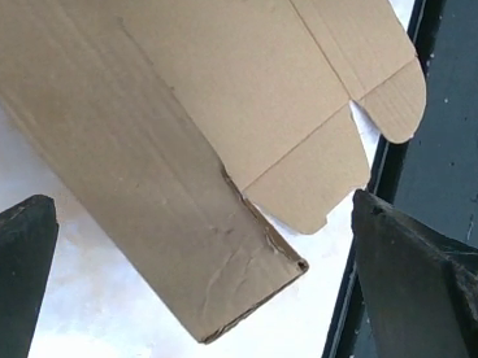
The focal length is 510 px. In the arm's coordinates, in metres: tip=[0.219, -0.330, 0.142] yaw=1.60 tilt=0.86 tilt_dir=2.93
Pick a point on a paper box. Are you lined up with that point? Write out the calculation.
Paper box: pixel (166, 90)
Where the gripper would land, going straight down: (176, 191)
Offset right in the picture ≈ -0.005 m
Offset up in the picture ≈ 0.035 m
Picture right, in the arm's axes = (cos(yaw), sin(yaw)) = (cos(1.60), sin(1.60)) = (-0.029, 1.000)
Picture up, in the arm's axes = (-sin(yaw), cos(yaw)) = (-1.000, -0.029)
Move = offset right × picture right + offset up × picture up = -0.005 × (-0.029, 1.000) + 0.035 × (-1.000, -0.029) = (-0.035, -0.006) m
Goal = tip + move = (0.219, -0.330) + (-0.035, -0.006) = (0.184, -0.336) m
Distance to move = √((-0.035)² + (-0.006)²) = 0.036 m
Lined up (within 0.02 m)? 0.036 ≥ 0.02, so no
